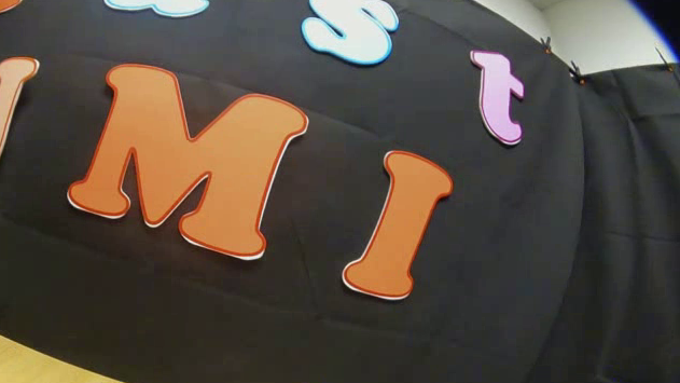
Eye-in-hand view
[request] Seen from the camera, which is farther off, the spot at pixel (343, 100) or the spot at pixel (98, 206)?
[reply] My answer is the spot at pixel (343, 100).
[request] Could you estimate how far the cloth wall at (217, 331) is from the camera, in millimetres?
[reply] Roughly 540 millimetres from the viewpoint.
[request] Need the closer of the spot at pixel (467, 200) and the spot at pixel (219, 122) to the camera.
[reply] Closer: the spot at pixel (219, 122)
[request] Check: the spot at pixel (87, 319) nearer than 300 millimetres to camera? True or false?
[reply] false
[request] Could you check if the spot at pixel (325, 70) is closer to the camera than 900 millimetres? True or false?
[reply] true
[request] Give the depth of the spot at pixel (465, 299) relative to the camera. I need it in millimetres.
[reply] About 697 millimetres from the camera.
